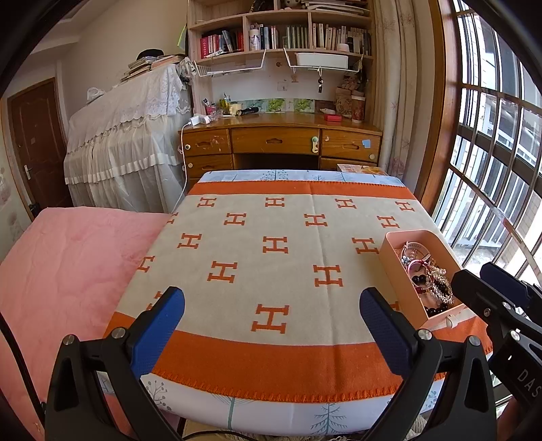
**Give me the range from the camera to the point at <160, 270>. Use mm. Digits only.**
345

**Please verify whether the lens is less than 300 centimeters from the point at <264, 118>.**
Yes.

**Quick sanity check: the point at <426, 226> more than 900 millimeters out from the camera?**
No.

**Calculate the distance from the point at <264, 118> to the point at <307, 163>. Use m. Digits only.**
0.395

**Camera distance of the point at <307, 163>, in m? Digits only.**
1.131

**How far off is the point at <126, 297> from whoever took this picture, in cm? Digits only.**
29.3

